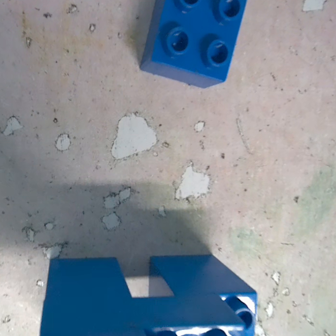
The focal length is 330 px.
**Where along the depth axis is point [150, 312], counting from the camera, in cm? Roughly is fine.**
10 cm

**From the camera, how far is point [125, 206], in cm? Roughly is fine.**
14 cm

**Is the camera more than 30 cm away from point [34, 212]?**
no

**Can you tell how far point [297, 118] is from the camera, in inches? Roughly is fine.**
6 in

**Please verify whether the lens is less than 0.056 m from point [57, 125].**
no

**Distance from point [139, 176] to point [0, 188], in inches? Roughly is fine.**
2 in

